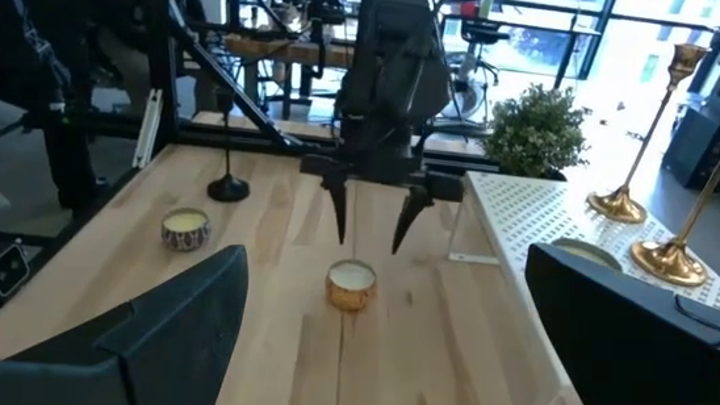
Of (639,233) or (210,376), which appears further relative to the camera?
(639,233)

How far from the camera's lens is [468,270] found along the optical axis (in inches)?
23.57

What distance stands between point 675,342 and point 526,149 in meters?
0.636

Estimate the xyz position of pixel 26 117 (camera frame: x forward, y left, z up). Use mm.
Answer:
(813, 646, 164)

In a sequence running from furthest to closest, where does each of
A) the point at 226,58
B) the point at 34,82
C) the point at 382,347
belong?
the point at 226,58 > the point at 34,82 > the point at 382,347

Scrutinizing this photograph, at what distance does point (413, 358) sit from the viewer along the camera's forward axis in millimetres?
458

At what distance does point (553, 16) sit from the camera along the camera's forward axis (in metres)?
3.725

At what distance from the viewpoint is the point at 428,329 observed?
495 mm

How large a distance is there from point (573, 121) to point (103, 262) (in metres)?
0.689

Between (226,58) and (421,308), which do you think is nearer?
(421,308)

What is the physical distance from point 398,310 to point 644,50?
4.376 m

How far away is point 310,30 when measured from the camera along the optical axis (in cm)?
180.9

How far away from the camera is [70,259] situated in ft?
1.705

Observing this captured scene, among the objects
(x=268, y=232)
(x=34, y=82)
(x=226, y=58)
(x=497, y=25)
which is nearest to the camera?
(x=268, y=232)

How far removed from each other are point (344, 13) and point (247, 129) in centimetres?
116.2

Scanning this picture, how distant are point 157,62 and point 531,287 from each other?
799 mm

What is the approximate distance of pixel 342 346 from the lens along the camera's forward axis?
460 mm

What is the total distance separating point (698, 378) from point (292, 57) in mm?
1792

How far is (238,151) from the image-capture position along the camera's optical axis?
0.830 m

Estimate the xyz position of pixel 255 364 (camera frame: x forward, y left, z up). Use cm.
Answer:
(42.6, 10.4, -16.1)

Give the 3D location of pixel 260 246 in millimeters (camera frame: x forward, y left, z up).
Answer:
(587, 136, -60)

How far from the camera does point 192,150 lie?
0.806 meters

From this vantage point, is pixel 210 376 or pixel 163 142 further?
pixel 163 142
